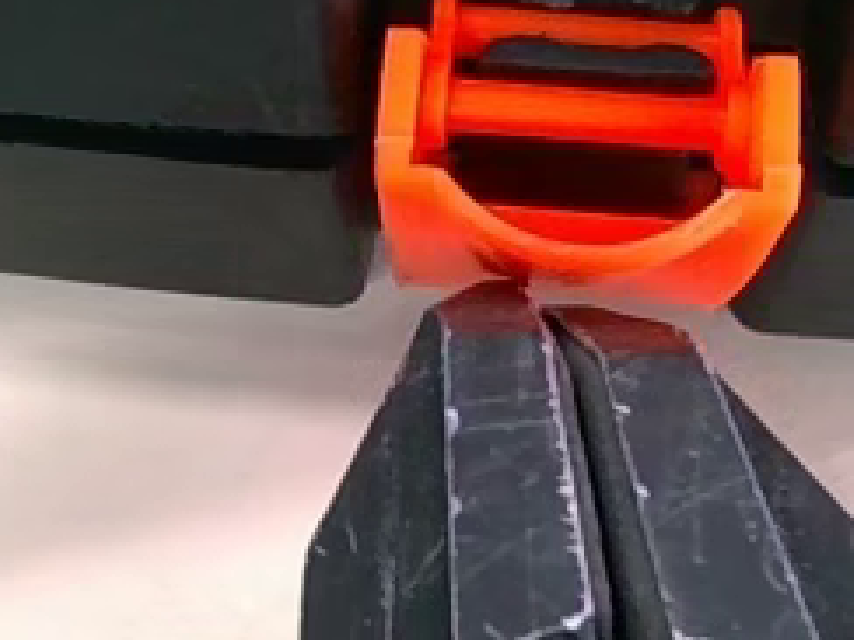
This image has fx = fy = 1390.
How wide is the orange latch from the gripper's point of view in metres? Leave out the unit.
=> 0.018
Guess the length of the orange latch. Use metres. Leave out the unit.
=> 0.026
